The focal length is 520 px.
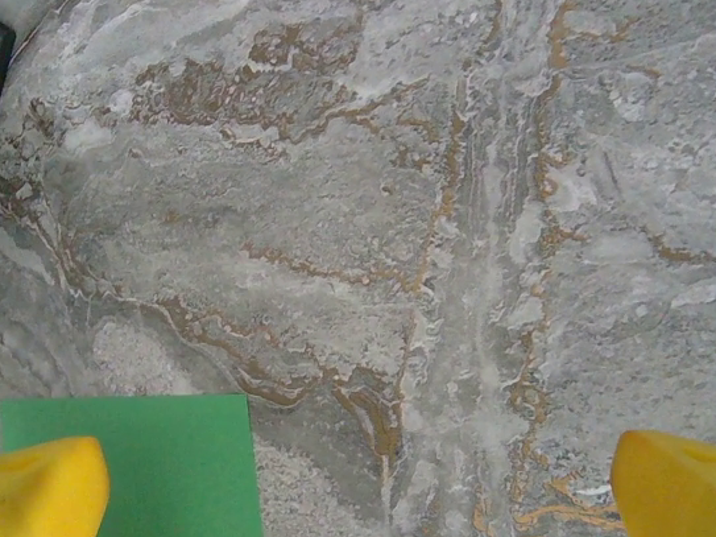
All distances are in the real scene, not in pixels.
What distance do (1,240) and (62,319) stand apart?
0.076 meters

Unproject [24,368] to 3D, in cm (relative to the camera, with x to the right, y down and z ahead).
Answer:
(-18.5, 5.6, 28.3)

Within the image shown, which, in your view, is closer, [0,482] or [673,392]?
[0,482]

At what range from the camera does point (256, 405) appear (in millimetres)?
197

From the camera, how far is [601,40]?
5.33 inches

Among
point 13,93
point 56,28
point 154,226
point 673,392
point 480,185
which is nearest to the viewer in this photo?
point 673,392

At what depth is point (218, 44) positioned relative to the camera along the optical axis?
0.207 meters

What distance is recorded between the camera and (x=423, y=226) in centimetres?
16.2

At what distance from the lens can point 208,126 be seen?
0.686 ft

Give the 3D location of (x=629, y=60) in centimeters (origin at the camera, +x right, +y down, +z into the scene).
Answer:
(7.0, -5.4, 13.2)

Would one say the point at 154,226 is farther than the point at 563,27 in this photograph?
Yes

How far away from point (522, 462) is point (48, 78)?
29.1 cm

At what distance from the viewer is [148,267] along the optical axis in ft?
0.750

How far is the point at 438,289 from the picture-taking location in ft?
0.523

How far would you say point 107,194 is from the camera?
24.3 cm

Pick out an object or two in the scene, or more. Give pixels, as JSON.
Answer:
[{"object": "sheet", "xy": [169, 475]}]

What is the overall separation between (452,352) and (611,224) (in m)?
0.057

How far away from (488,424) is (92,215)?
0.207 meters
